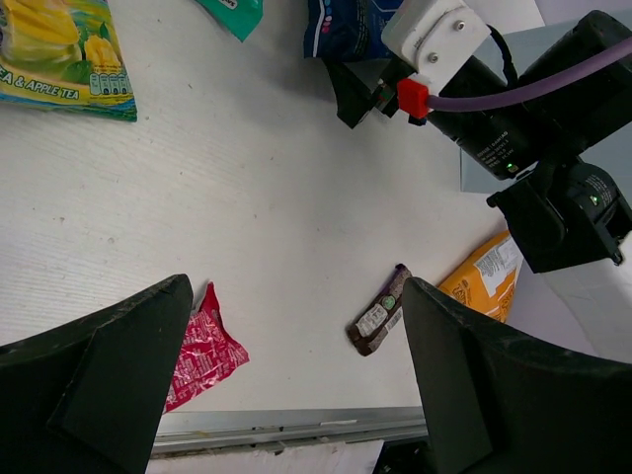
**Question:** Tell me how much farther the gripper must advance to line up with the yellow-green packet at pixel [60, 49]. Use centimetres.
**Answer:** 12.5 cm forward.

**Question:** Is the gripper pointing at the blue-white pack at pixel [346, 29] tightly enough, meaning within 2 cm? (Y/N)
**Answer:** N.

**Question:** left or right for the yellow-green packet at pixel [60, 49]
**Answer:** Hmm, left.

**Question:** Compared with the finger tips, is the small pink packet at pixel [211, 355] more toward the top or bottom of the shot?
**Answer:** The small pink packet at pixel [211, 355] is nearer the bottom of the shot than the finger tips.

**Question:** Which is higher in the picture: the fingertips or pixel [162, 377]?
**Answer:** In the picture, the fingertips appear higher than pixel [162, 377].

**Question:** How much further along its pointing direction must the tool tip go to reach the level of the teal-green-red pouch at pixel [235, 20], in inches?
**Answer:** It's 9.2 in.

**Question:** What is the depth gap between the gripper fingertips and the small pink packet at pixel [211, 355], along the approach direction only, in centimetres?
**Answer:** Approx. 5.0 cm.

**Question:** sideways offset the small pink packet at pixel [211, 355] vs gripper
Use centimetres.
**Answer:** My estimate is 7.7 cm left.

